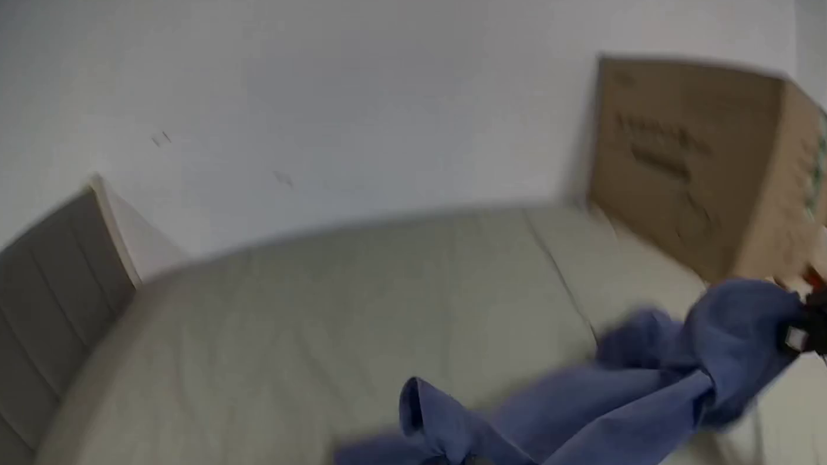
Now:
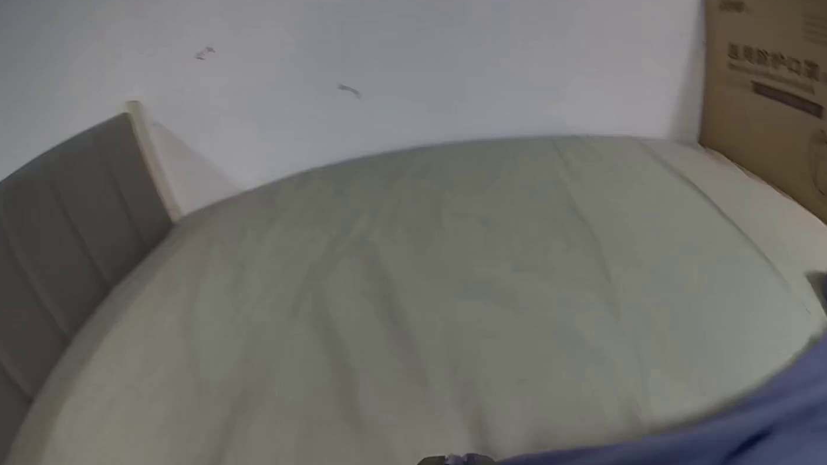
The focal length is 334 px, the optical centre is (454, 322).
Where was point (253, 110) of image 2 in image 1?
[202, 190]
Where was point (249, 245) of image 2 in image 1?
[214, 324]
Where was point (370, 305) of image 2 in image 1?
[306, 379]
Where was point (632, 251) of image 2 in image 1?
[475, 331]
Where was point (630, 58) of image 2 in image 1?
[521, 133]
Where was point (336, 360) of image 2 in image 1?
[289, 415]
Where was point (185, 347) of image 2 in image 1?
[185, 408]
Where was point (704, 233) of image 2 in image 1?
[541, 306]
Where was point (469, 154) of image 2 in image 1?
[379, 235]
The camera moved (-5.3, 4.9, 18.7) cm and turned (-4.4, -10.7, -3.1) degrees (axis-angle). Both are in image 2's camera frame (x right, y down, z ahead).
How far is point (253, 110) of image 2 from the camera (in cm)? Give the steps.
In image 1: (202, 190)
Lens distortion: too large to triangulate
Estimated depth ~ 59.9 cm
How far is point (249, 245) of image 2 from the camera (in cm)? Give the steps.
In image 1: (214, 324)
Lens distortion: too large to triangulate
Estimated depth ~ 41.9 cm
